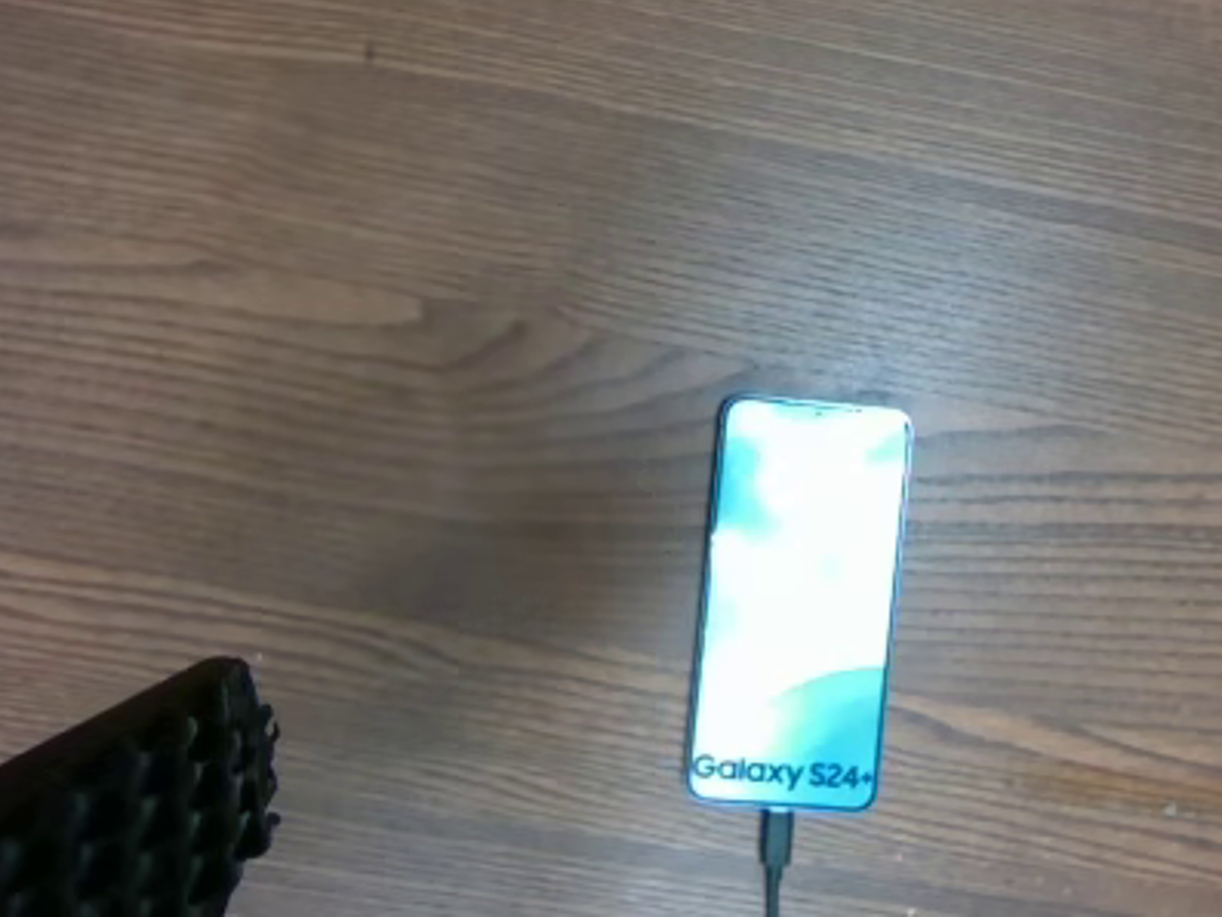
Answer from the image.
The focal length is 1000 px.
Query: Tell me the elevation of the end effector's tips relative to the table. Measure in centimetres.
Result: About 30.3 cm.
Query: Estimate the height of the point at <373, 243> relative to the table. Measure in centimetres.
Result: About 0.0 cm.
